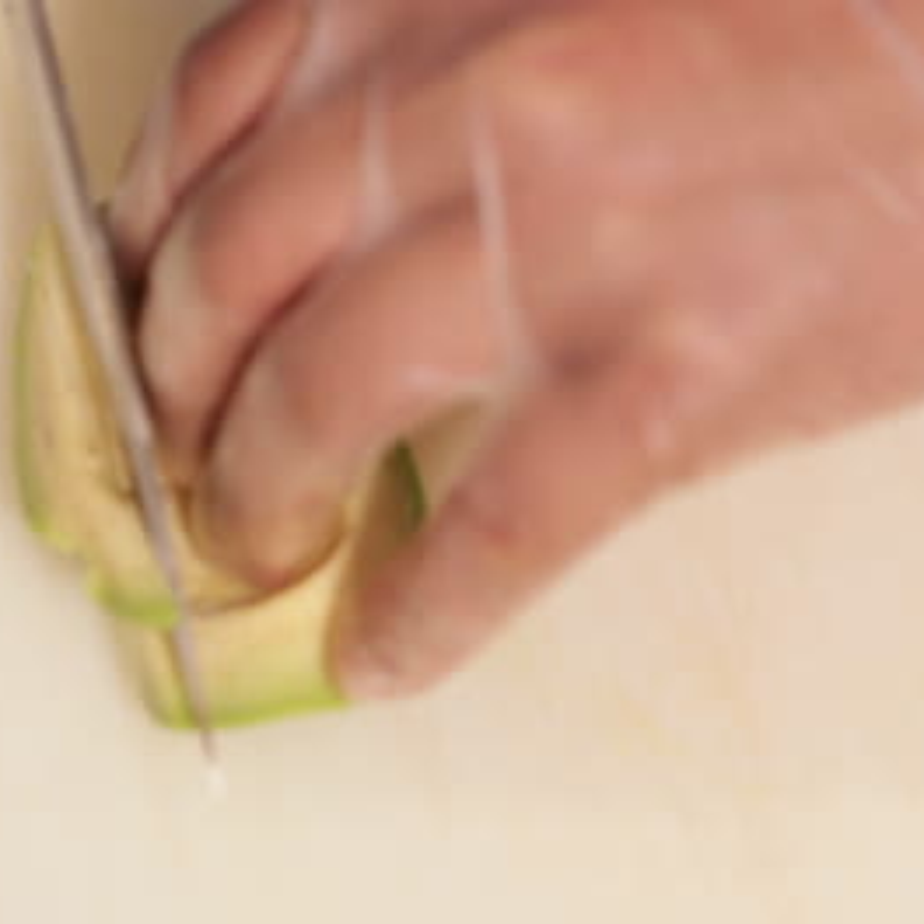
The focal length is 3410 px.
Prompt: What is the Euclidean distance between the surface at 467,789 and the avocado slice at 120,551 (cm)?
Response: 6.7 centimeters

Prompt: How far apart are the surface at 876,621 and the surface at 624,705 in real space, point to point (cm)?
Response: 4.3 centimeters

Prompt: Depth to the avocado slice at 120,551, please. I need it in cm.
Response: 53.8 centimeters

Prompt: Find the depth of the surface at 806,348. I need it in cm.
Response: 50.6 centimeters

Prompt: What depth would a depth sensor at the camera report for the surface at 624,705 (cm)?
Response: 54.8 centimeters

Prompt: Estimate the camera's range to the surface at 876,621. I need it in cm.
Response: 55.2 centimeters

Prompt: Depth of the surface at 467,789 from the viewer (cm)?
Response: 54.8 centimeters

